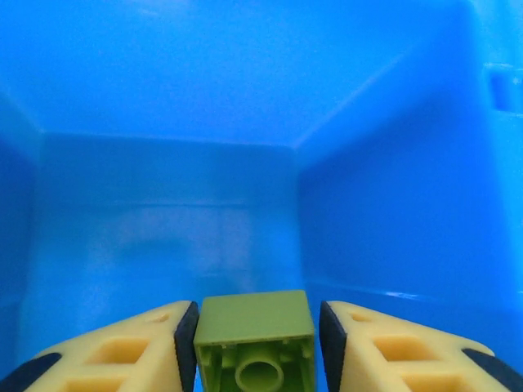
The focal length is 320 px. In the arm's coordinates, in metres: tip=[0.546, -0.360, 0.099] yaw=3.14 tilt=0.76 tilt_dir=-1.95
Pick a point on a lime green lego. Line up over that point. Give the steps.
Lime green lego: at (255, 331)
Where the gripper would land: (259, 318)
Error right in the picture ≈ -0.005 m
Error up in the picture ≈ -0.001 m
Picture right, in the arm's axes = (cos(yaw), sin(yaw)) = (cos(3.14), sin(3.14)) = (-1.000, 0.002)
Picture up, in the arm's axes = (-sin(yaw), cos(yaw)) = (-0.002, -1.000)
Move = error right × picture right + error up × picture up = -0.005 × (-1.000, 0.002) + (-0.001) × (-0.002, -1.000) = (0.005, 0.001) m
Goal = tip + move = (0.546, -0.360) + (0.005, 0.001) = (0.551, -0.359) m
Distance to move = √(0.005² + 0.001²) = 0.005 m
Lined up to begin with (within 0.02 m)? 0.005 < 0.02, so yes
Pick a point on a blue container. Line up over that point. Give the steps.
Blue container: at (163, 189)
Where the gripper would land: (259, 318)
Error right in the picture ≈ -0.025 m
Error up in the picture ≈ 0.053 m
Picture right, in the arm's axes = (cos(yaw), sin(yaw)) = (cos(3.14), sin(3.14)) = (-1.000, 0.002)
Picture up, in the arm's axes = (-sin(yaw), cos(yaw)) = (-0.002, -1.000)
Move = error right × picture right + error up × picture up = -0.025 × (-1.000, 0.002) + 0.053 × (-0.002, -1.000) = (0.025, -0.053) m
Goal = tip + move = (0.546, -0.360) + (0.025, -0.053) = (0.571, -0.413) m
Distance to move = √(0.025² + (-0.053)²) = 0.059 m
Lined up to begin with (within 0.02 m)? 0.059 ≥ 0.02, so no
